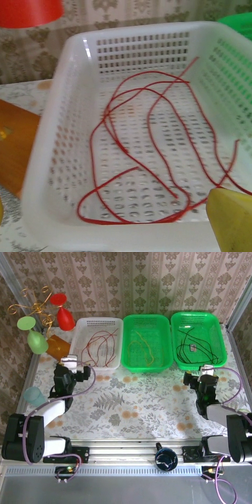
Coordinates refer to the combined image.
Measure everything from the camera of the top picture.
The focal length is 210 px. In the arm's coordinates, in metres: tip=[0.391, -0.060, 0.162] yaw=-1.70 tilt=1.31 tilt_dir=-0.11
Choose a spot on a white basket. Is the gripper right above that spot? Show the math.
White basket: pixel (51, 157)
Where the gripper would land: (109, 234)
Gap right in the picture ~ -0.047 m
Gap up in the picture ~ 0.065 m
Picture right, in the arm's axes = (cos(yaw), sin(yaw)) = (cos(-1.70), sin(-1.70)) = (-0.129, -0.992)
Picture up, in the arm's axes = (-sin(yaw), cos(yaw)) = (0.992, -0.129)
Move = gap right * picture right + gap up * picture up = -0.047 * (-0.129, -0.992) + 0.065 * (0.992, -0.129) = (0.071, 0.038) m
Goal = tip + move = (0.391, -0.060) + (0.071, 0.038) = (0.462, -0.022) m
Distance to move = sqrt(0.071**2 + 0.038**2) = 0.081 m
Lined up (within 0.02 m)? 0.081 >= 0.02, so no
